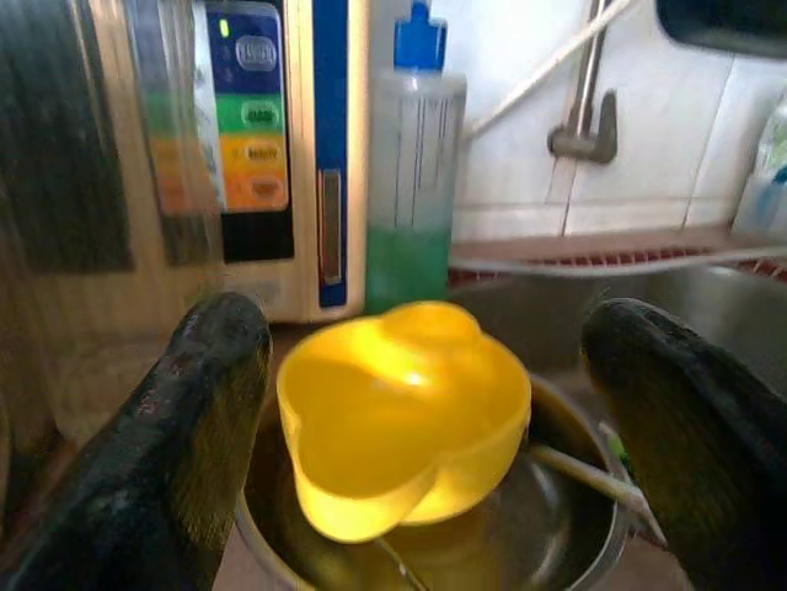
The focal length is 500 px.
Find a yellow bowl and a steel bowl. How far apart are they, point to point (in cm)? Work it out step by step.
Yellow bowl: pixel (406, 405), depth ≈ 25.7 cm
Steel bowl: pixel (545, 532), depth ≈ 20.4 cm
Offset across the image ≈ 6.9 cm
Depth offset = 25.7 - 20.4 = 5.3 cm
Straight-line distance = √(offset across the image² + depth offset²) = √(6.9² + 5.3²) = 8.7 cm
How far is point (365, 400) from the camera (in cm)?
25.5
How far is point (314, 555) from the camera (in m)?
0.185
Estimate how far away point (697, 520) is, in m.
0.070
